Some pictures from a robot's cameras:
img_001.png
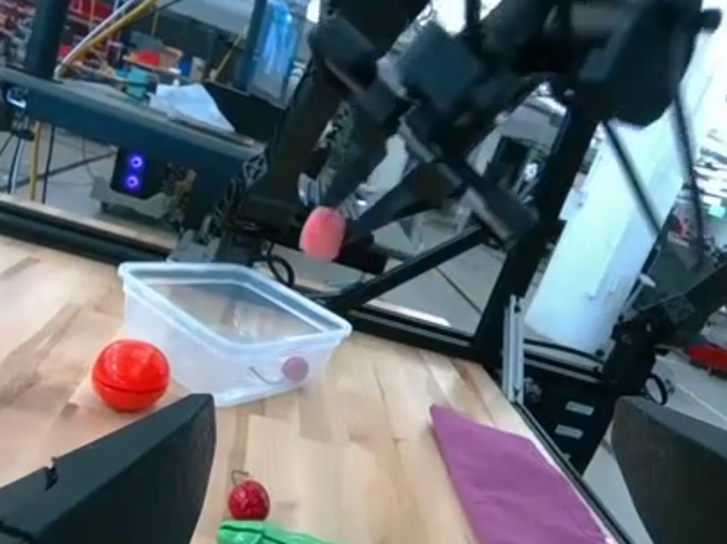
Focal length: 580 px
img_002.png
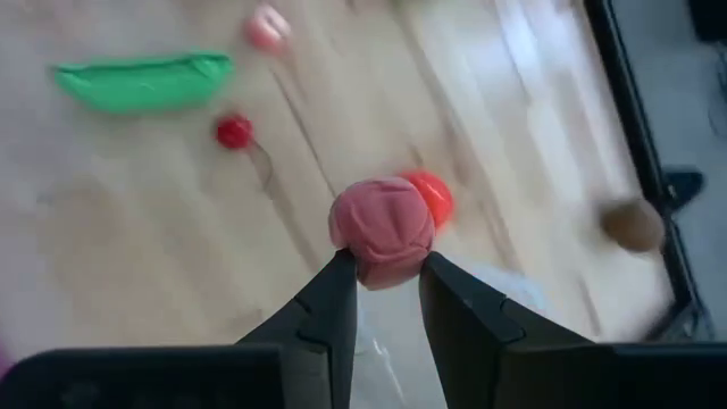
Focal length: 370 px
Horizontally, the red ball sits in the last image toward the left.
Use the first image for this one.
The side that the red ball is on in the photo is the left.
